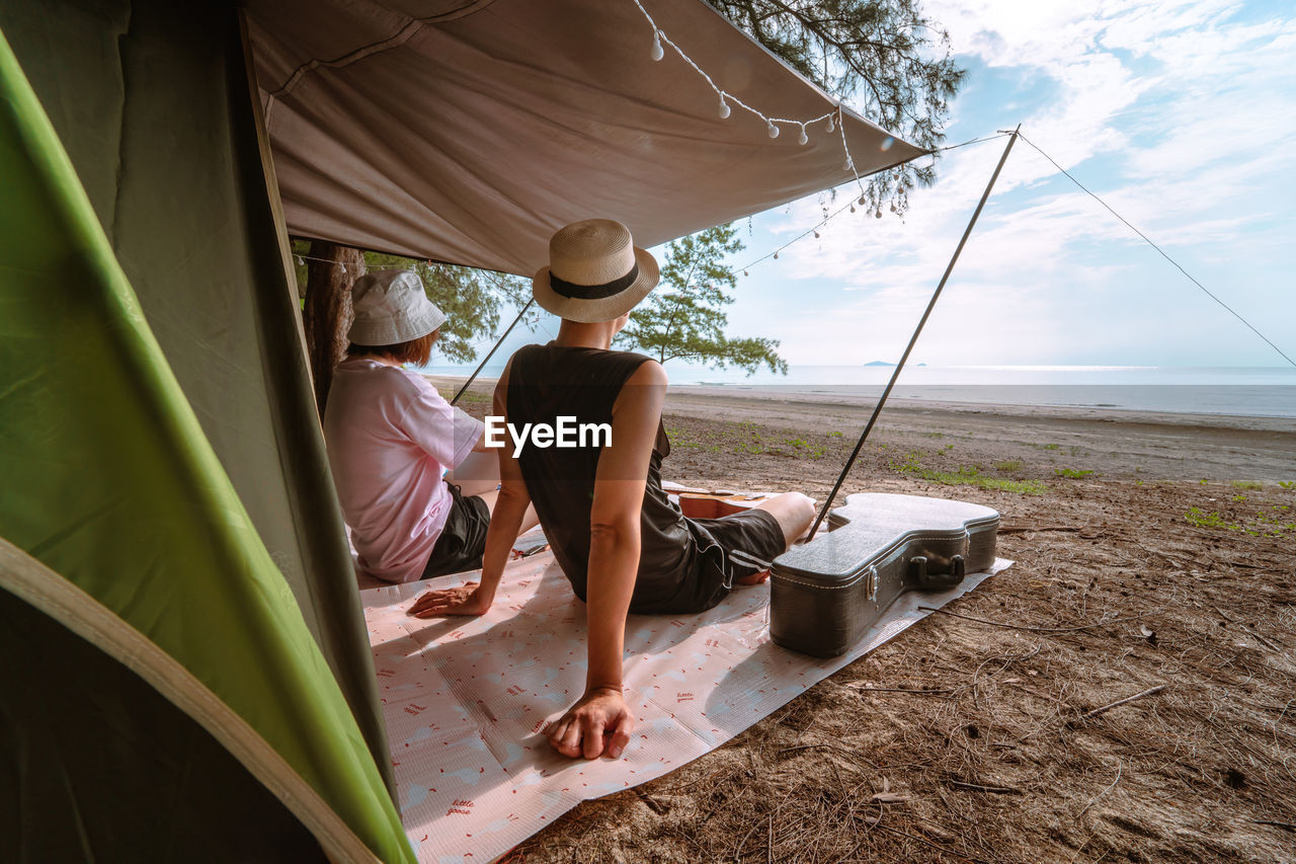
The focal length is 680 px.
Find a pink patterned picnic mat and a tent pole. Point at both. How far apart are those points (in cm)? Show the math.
Pink patterned picnic mat: pixel (542, 671), depth ≈ 130.2 cm
Tent pole: pixel (912, 337), depth ≈ 173.0 cm
Gap in the image plane ≈ 112.4 cm
Depth gap = 173.0 − 130.2 = 42.8 cm
Straight-line distance = √(gap in the image plane² + depth gap²) = √(112.4² + 42.8²) = 120.3 cm
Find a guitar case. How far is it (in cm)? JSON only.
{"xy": [874, 566], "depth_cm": 146.0}
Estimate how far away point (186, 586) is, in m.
0.60
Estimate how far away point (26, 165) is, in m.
0.56
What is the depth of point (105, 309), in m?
0.58
